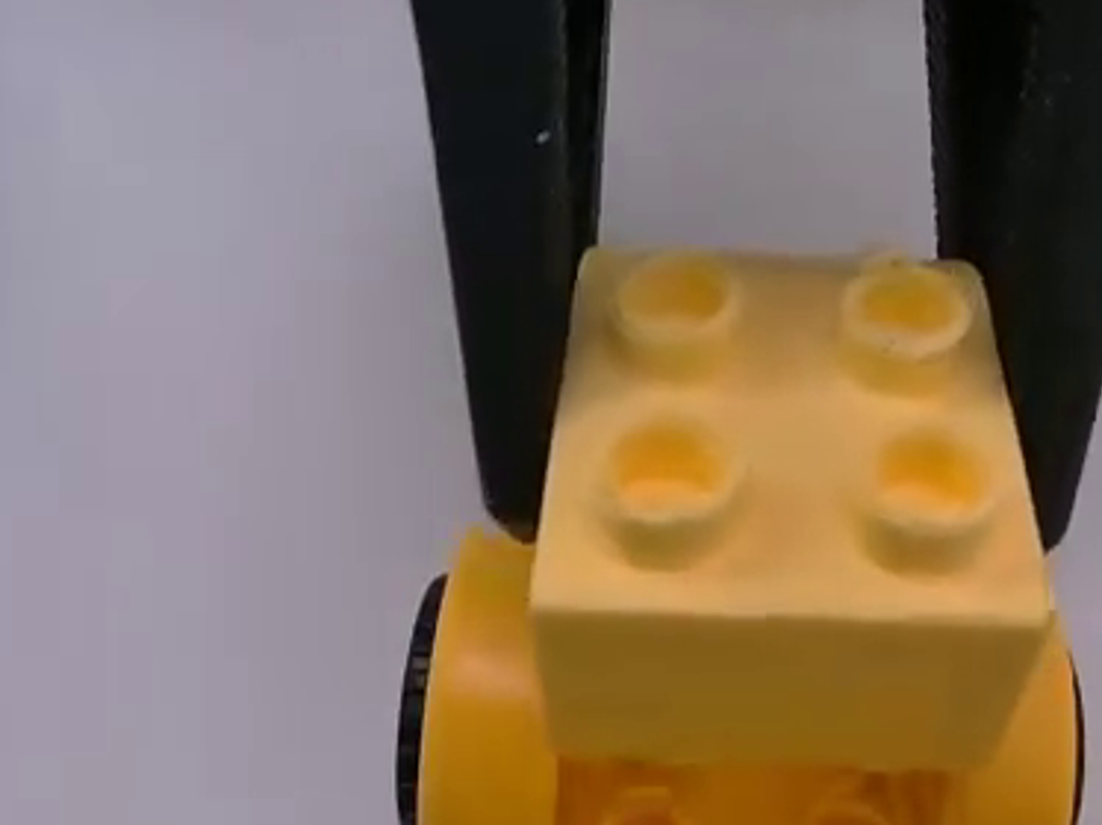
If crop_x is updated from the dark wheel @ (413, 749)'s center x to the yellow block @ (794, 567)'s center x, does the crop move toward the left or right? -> right
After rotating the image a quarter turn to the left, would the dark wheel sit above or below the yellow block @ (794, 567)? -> below
